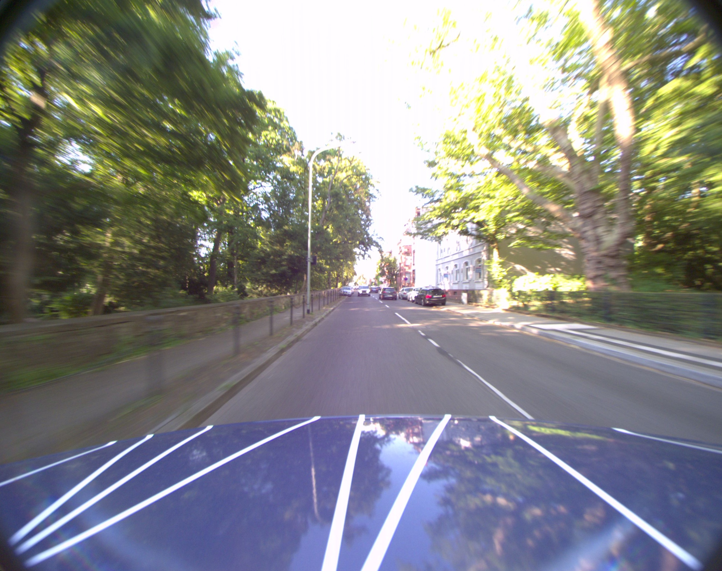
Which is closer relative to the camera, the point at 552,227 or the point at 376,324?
the point at 376,324

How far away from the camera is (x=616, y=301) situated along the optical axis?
8.29m

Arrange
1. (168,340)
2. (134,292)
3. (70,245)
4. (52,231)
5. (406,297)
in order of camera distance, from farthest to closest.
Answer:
(406,297)
(134,292)
(70,245)
(52,231)
(168,340)

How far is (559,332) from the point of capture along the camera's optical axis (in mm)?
8307

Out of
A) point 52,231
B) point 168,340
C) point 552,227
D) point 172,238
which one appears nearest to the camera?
point 168,340

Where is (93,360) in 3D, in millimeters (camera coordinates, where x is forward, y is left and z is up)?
(4232, 4493, -1207)

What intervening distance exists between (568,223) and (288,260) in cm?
1447

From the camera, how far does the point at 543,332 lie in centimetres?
850

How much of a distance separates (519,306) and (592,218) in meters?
7.11

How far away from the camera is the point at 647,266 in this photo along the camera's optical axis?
1299 centimetres

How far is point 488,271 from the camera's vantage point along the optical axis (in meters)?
18.8

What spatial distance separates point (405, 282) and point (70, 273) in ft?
146

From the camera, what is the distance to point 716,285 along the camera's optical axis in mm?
16321

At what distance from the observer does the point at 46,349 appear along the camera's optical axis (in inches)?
143

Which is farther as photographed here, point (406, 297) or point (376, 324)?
point (406, 297)

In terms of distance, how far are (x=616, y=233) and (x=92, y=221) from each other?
2015cm

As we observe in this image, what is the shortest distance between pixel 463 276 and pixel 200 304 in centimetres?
3138

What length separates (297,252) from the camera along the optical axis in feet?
52.3

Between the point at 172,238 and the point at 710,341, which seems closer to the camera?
the point at 710,341

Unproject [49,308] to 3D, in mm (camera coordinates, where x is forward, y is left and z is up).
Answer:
(22046, 27219, -1758)

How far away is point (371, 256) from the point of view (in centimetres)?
3636

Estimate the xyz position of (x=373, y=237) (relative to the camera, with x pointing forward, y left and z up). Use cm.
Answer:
(3587, -150, 714)

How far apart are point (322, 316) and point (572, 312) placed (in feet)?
35.7
